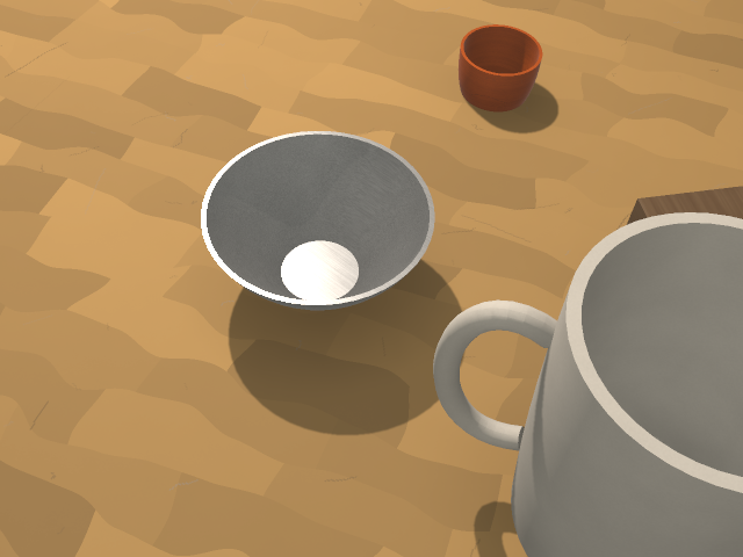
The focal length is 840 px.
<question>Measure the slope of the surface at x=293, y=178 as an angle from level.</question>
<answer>Approximately 55 deg.</answer>
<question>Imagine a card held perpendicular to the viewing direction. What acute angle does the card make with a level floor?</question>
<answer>Approximately 38 deg.</answer>
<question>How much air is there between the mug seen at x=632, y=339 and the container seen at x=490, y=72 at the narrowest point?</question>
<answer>Approximately 20.0 cm.</answer>
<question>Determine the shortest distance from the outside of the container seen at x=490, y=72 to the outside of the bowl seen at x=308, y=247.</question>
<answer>Approximately 10.2 cm.</answer>
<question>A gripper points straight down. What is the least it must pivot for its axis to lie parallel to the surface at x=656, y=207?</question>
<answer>Approximately 90 deg.</answer>
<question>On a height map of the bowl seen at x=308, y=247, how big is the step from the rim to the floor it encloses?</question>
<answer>Approximately 4.5 cm.</answer>
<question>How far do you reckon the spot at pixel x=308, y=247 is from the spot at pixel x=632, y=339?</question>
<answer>Approximately 17.4 cm.</answer>
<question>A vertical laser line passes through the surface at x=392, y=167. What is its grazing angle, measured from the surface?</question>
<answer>Approximately 25 deg.</answer>
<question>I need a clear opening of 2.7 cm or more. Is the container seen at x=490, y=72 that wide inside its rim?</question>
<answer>Yes.</answer>
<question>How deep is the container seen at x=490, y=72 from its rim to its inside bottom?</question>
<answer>Approximately 2.7 cm.</answer>
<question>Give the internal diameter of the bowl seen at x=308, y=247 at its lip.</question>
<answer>Approximately 10.2 cm.</answer>
